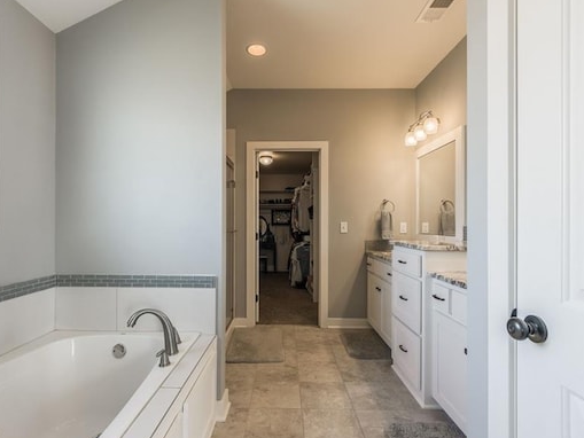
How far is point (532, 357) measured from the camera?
75 cm

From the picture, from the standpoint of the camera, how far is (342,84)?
323 centimetres

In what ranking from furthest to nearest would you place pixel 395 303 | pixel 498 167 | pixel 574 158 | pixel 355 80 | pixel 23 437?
pixel 355 80, pixel 395 303, pixel 23 437, pixel 498 167, pixel 574 158

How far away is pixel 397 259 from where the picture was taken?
90.6 inches

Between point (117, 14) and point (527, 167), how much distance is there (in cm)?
221

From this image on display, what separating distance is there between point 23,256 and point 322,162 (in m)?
2.63

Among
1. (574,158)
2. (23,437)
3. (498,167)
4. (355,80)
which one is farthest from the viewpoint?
(355,80)

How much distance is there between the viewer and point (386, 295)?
2783 millimetres

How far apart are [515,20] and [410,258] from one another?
1538 mm

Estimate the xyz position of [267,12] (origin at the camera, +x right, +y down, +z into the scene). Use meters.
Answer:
(-0.17, -1.45, 2.12)

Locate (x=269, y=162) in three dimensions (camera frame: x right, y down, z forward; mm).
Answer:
(-437, -1048, 5588)

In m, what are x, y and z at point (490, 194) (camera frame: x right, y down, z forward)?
(0.53, -0.07, 0.84)

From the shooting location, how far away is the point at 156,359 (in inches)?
62.9

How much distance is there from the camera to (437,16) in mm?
2204

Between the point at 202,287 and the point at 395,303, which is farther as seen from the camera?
the point at 395,303

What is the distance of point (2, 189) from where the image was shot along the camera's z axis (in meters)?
1.43

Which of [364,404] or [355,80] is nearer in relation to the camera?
[364,404]

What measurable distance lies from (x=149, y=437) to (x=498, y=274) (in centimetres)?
113

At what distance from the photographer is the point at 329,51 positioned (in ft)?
8.56

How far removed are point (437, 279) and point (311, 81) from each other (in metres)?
2.33

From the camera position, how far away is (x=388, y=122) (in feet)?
11.0

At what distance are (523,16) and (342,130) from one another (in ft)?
8.60

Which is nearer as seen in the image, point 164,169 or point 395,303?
point 164,169
